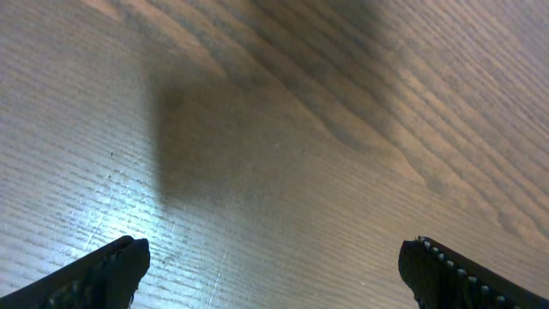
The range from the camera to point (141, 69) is 149 millimeters.
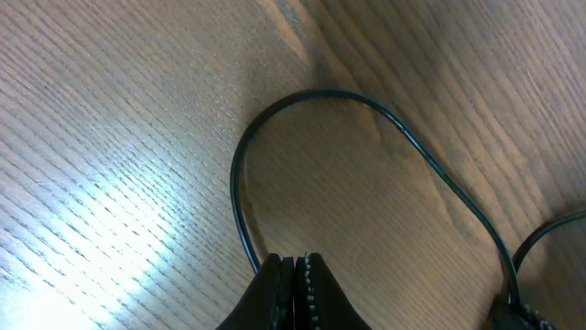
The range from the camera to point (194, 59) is 151 millimeters.
